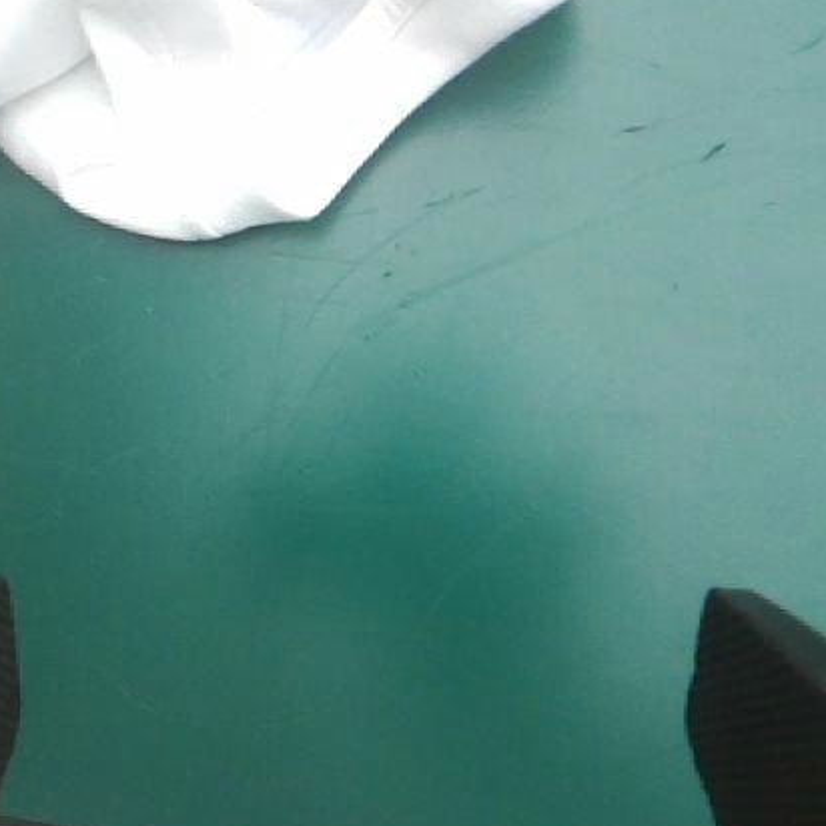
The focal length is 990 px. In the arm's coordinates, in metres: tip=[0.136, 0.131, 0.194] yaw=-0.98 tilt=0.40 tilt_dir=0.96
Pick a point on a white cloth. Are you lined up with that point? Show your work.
White cloth: at (189, 97)
Spot straight below the gripper: (420, 533)
Gap right in the image ≈ -0.055 m
Gap up in the image ≈ 0.101 m
Image right, in the arm's axes = (cos(yaw), sin(yaw)) = (cos(-0.98), sin(-0.98)) = (0.557, -0.830)
Image up, in the arm's axes = (-sin(yaw), cos(yaw)) = (0.830, 0.557)
Move = gap right * image right + gap up * image up = -0.055 * (0.557, -0.830) + 0.101 * (0.830, 0.557) = (0.053, 0.102) m
Goal = tip + move = (0.136, 0.131) + (0.053, 0.102) = (0.189, 0.233) m
Distance to move = sqrt(0.053^2 + 0.102^2) = 0.115 m
Lined up (within 0.02 m)? 0.115 >= 0.02, so no
